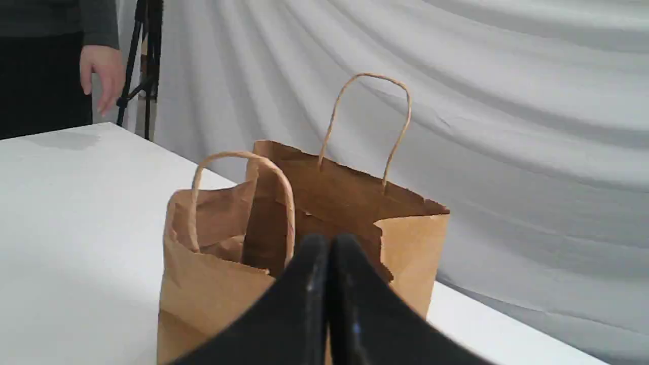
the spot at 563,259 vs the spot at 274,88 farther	spot at 274,88
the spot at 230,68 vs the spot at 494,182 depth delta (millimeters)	317
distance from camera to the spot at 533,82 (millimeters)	1012
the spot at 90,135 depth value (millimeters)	1050
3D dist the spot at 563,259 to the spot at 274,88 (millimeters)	882
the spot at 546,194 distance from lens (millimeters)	1056
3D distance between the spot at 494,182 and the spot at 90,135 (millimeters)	942
